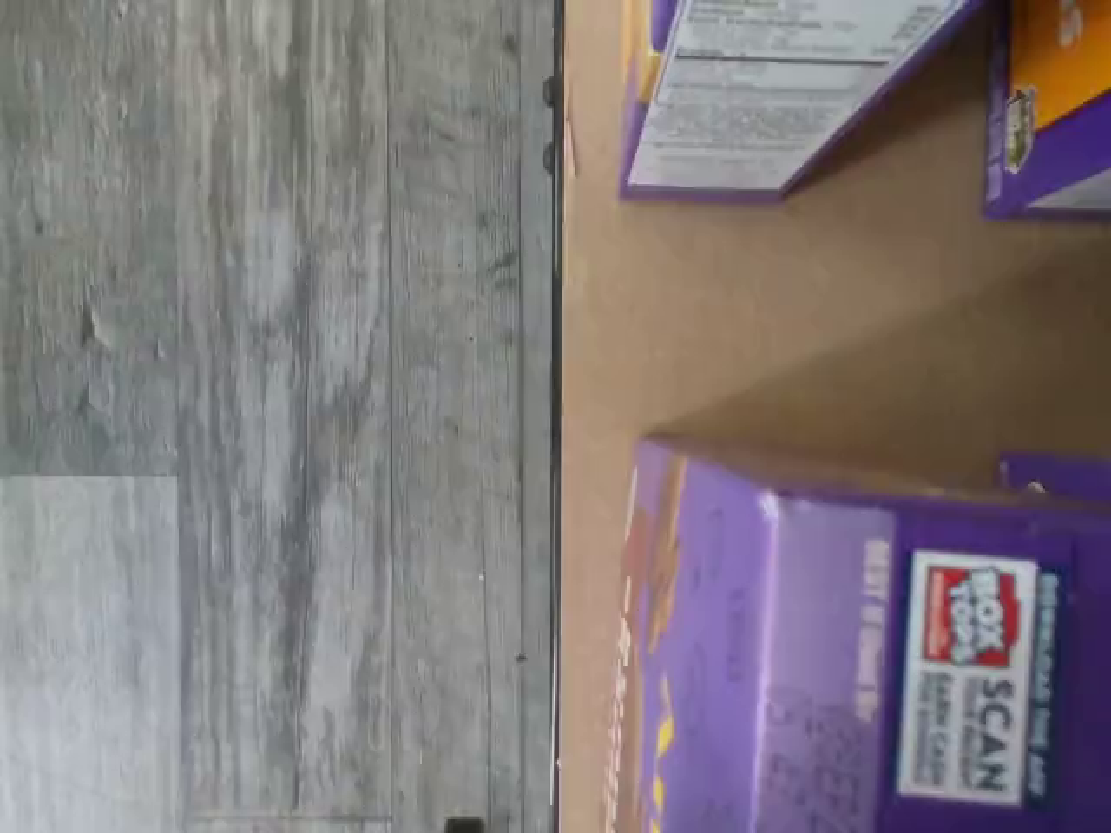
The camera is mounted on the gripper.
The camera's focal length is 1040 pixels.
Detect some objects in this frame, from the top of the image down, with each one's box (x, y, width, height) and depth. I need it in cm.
- purple snack box: [621, 0, 362, 201]; 20.3 cm
- purple snack box: [986, 0, 125, 219]; 26.2 cm
- purple snack box: [604, 439, 507, 394]; 10.7 cm
- purple snack box: [998, 453, 113, 49]; 25.5 cm

